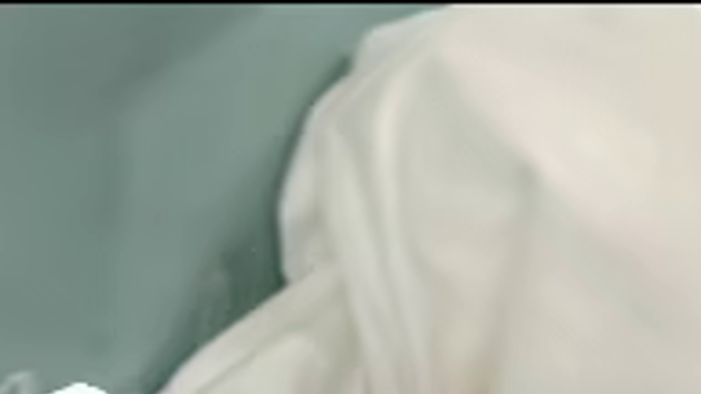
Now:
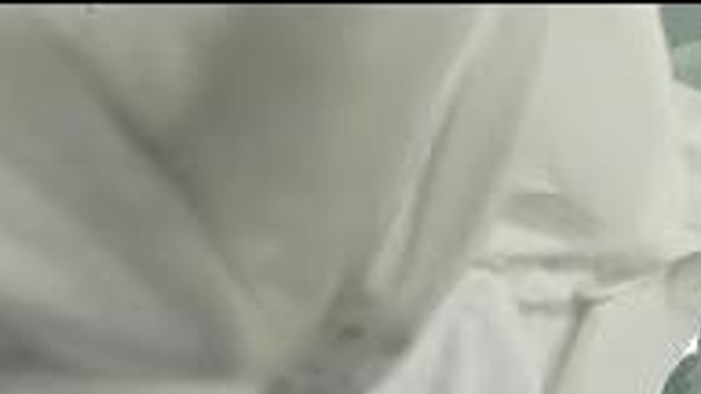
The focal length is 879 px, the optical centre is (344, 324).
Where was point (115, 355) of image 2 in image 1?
out of view
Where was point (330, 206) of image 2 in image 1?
out of view
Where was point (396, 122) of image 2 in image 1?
out of view
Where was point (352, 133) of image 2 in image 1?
out of view
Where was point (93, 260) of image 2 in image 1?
out of view
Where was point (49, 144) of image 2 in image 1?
out of view
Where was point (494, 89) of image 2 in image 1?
out of view
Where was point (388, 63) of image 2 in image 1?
out of view
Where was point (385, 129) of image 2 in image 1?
out of view
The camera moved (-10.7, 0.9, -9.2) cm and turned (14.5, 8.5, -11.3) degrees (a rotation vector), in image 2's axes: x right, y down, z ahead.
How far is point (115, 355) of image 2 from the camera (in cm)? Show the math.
In image 1: out of view, so can't triangulate
Estimated depth ≈ 21.2 cm
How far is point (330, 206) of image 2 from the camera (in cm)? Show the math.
In image 1: out of view, so can't triangulate
Estimated depth ≈ 25.9 cm
